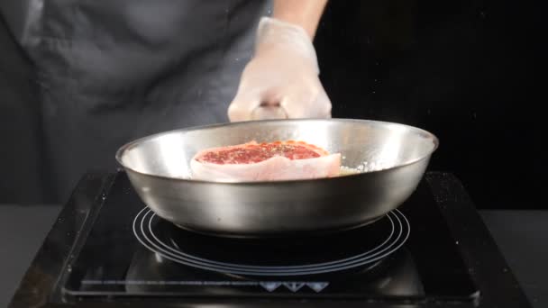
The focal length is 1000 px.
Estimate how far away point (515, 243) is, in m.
0.823
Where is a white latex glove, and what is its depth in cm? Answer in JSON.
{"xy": [280, 77], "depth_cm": 109.1}
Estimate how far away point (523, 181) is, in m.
1.485
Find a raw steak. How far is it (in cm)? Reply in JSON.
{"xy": [264, 162], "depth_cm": 80.4}
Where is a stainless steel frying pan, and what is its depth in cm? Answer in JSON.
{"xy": [281, 197], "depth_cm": 68.8}
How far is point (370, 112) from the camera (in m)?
1.453
